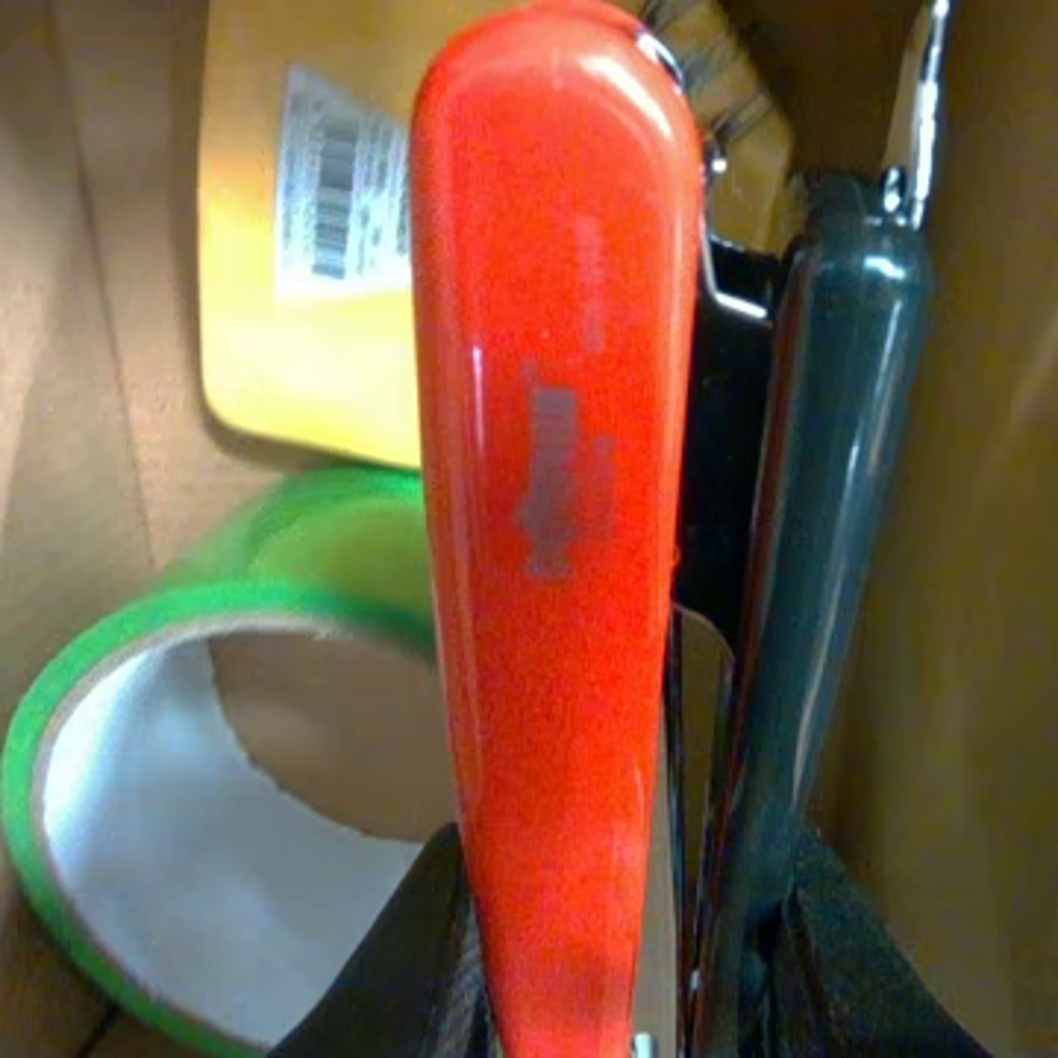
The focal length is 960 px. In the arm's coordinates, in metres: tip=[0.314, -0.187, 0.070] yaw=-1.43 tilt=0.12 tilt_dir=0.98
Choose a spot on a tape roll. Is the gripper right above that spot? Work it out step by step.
Tape roll: at (207, 891)
Going straight down, the gripper lands at: (627, 868)
Offset right in the image ≈ -0.076 m
Offset up in the image ≈ -0.050 m
Image right, in the arm's axes = (cos(yaw), sin(yaw)) = (cos(-1.43), sin(-1.43)) = (0.140, -0.990)
Image up, in the arm's axes = (-sin(yaw), cos(yaw)) = (0.990, 0.140)
Move = offset right × image right + offset up × image up = -0.076 × (0.140, -0.990) + (-0.050) × (0.990, 0.140) = (-0.060, 0.068) m
Target = tip + move = (0.314, -0.187) + (-0.060, 0.068) = (0.254, -0.119) m
Length of the move = √((-0.060)² + 0.068²) = 0.091 m
Lined up (within 0.02 m)? 0.091 ≥ 0.02, so no
